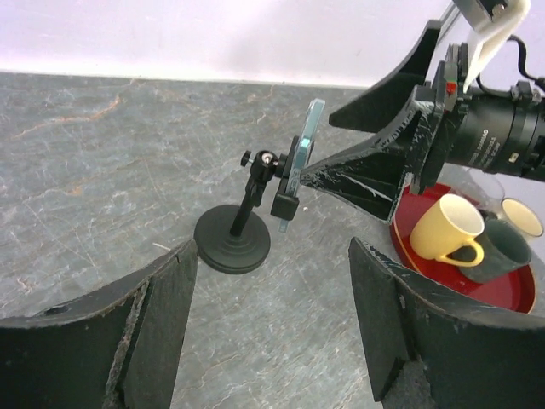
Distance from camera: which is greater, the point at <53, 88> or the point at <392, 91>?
The point at <53, 88>.
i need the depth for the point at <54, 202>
44.2 cm.
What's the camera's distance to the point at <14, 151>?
46.8 cm.
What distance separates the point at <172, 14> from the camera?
60.8 cm.
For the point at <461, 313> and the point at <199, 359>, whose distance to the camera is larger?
The point at <199, 359>.
